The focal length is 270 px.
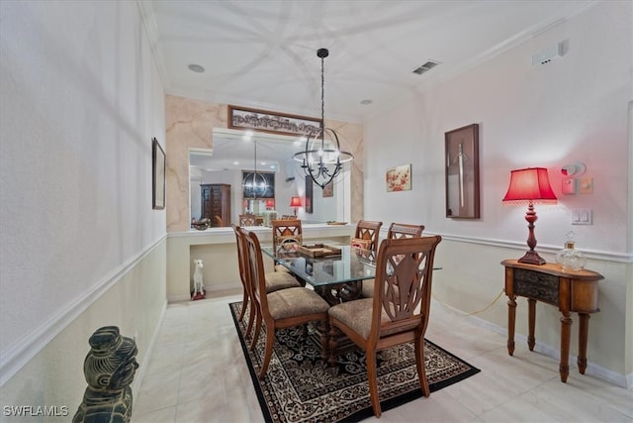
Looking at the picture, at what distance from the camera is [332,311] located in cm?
201

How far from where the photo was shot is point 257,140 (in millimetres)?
4715

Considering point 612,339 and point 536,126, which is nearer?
point 612,339

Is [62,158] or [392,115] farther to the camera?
[392,115]

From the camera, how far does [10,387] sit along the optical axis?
659 mm

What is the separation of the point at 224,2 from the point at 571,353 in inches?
154

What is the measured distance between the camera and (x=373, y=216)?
180 inches

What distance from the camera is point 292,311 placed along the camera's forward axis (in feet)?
6.62

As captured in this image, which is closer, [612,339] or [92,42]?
[92,42]

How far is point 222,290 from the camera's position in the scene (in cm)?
405

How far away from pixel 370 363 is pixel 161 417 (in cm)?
131

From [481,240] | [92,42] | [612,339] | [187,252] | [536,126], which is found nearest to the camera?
[92,42]

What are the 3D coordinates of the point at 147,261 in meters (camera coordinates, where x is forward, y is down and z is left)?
(2.31, 0.43, 1.46)

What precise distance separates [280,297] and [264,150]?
529cm

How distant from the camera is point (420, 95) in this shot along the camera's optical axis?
11.7 feet

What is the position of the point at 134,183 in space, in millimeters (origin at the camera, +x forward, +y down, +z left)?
(1884, -196, 1290)

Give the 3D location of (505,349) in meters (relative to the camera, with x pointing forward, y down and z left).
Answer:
(2.37, 1.22, -1.68)

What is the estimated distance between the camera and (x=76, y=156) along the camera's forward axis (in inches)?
41.0

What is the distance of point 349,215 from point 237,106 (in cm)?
253

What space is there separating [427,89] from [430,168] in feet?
3.36

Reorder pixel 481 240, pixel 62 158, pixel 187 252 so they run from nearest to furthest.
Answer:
pixel 62 158
pixel 481 240
pixel 187 252

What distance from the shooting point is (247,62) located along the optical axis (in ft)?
9.67

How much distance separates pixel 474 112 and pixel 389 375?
2.74 m
